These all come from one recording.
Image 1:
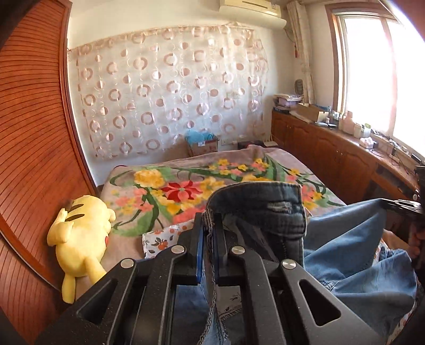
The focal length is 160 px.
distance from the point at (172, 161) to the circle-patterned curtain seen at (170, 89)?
0.85 meters
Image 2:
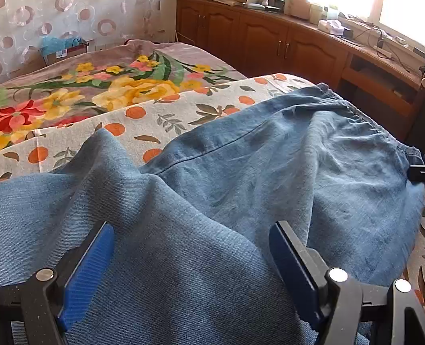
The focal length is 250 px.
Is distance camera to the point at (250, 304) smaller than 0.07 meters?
No
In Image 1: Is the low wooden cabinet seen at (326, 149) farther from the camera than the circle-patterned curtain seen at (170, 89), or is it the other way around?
The circle-patterned curtain
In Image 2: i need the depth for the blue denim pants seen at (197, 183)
0.17 meters
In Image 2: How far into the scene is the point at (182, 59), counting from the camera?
1.04 meters
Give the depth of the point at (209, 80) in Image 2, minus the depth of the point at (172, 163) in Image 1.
-0.26 meters
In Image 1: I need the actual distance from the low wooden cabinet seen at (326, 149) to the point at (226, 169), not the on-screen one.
1.03 meters
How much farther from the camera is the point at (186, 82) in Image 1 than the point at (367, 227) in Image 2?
1.34 meters
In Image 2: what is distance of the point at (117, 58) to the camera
0.98 meters
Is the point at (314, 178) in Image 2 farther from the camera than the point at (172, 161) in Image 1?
No
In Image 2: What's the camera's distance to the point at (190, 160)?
0.18 meters
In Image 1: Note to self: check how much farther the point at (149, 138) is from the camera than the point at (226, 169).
0.61 meters
